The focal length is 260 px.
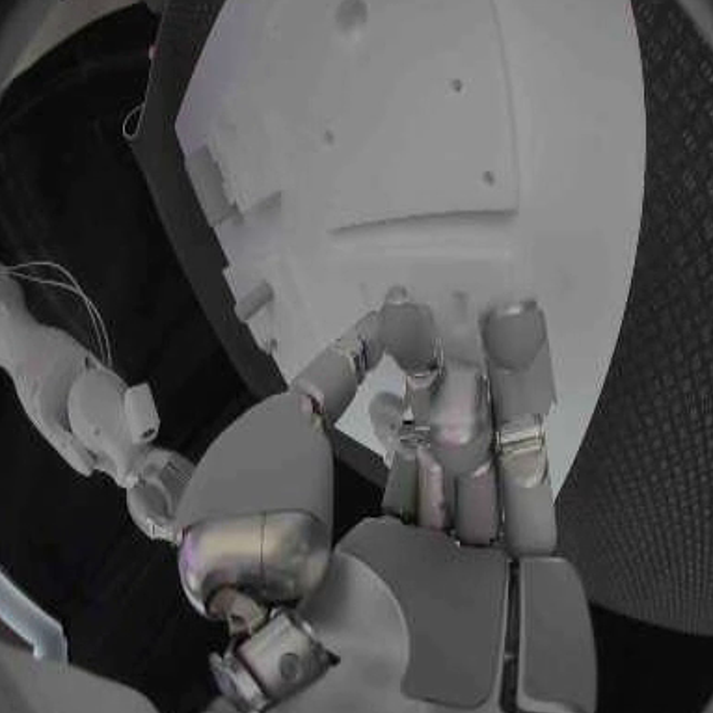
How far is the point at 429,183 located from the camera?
0.307ft

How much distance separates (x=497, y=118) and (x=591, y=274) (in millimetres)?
59

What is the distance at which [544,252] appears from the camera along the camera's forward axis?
81 mm

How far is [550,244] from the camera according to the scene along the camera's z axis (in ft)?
0.256

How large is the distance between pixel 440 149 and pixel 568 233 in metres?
0.055

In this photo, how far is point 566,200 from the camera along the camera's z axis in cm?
6.5

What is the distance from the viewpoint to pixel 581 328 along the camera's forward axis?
0.083m

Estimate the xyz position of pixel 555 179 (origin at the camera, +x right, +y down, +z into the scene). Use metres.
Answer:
(0.069, -0.052, 0.065)

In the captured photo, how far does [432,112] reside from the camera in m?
0.076

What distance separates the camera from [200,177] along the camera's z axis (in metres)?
0.168

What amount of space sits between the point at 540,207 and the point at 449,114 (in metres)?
0.044

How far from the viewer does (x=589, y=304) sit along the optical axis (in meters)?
0.076

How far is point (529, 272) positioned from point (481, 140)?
4.8 cm

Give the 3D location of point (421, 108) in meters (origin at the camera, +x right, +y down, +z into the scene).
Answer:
(0.023, -0.076, 0.078)

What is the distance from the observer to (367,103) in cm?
8.9

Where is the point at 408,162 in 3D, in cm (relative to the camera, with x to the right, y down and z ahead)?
(2.1, -6.5, 9.4)

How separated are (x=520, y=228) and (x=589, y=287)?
0.035 meters

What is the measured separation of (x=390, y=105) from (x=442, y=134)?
0.079 ft
